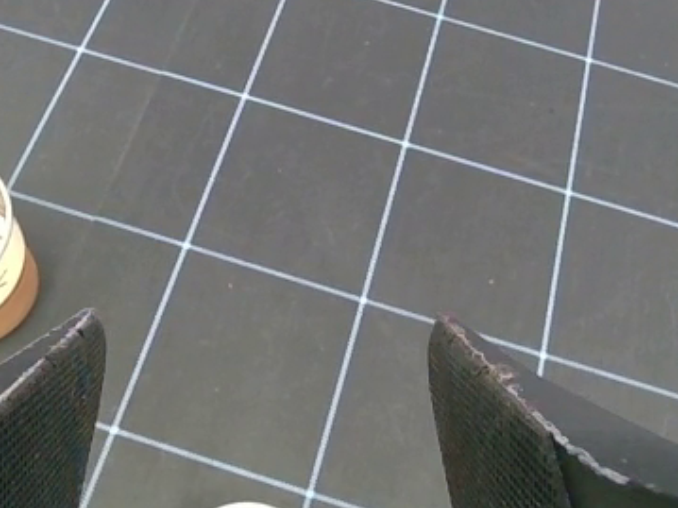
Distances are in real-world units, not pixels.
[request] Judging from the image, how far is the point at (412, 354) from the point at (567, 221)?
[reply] 132 mm
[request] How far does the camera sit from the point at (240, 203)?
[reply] 430 mm
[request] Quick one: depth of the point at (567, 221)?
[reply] 458 mm
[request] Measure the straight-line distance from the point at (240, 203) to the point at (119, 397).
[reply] 130 mm
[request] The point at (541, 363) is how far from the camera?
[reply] 418 mm
